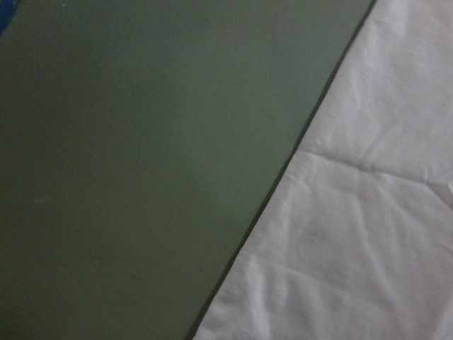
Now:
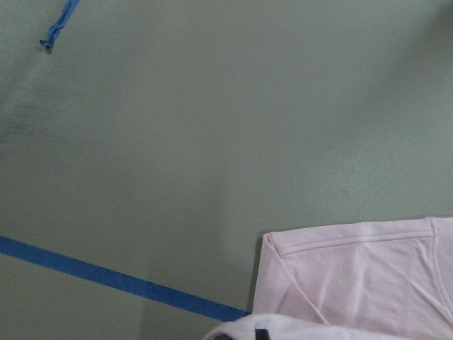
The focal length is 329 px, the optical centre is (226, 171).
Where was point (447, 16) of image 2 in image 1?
out of view
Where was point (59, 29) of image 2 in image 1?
out of view
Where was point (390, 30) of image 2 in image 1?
out of view
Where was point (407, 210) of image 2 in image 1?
out of view
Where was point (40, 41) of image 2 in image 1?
out of view
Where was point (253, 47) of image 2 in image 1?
out of view
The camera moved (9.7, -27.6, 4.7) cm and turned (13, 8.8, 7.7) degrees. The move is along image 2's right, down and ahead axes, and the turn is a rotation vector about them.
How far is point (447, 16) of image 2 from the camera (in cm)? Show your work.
Same point in image 1: out of view, so can't triangulate
Depth ≈ 34.4 cm
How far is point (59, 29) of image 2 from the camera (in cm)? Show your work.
Same point in image 1: out of view, so can't triangulate
Depth ≈ 27.1 cm
